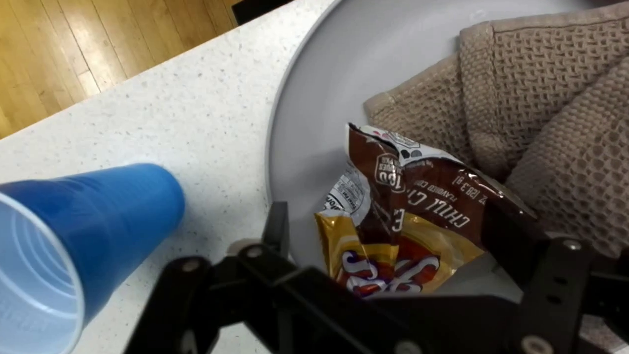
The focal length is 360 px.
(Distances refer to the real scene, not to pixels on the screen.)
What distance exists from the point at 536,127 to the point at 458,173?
4.3 cm

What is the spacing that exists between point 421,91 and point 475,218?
0.254ft

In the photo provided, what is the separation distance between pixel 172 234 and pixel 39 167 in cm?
12.0

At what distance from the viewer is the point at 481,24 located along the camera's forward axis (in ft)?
0.623

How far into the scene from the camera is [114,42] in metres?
1.168

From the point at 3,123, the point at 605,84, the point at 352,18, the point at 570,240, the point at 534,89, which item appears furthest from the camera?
the point at 3,123

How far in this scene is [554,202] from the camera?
6.55 inches

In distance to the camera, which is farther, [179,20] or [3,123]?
[3,123]

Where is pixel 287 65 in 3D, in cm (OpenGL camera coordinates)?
(-1.8, 7.1, -23.1)

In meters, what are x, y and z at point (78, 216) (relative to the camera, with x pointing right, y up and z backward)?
(-0.109, -0.018, -0.168)

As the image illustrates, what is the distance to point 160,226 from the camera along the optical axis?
235 millimetres

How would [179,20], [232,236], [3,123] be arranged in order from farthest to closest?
[3,123] → [179,20] → [232,236]

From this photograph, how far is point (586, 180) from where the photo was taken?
15.4 centimetres

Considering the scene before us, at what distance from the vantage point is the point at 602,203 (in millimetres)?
149

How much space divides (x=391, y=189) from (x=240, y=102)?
0.122 metres

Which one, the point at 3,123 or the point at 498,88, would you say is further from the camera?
the point at 3,123

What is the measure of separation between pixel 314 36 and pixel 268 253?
0.478ft

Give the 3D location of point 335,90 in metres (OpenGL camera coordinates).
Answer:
(0.013, 0.054, -0.224)

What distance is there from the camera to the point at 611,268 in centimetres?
10.7

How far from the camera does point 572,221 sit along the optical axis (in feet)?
0.527

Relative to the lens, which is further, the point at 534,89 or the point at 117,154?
the point at 117,154

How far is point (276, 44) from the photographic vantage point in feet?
0.750

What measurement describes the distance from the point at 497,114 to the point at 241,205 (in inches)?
6.84
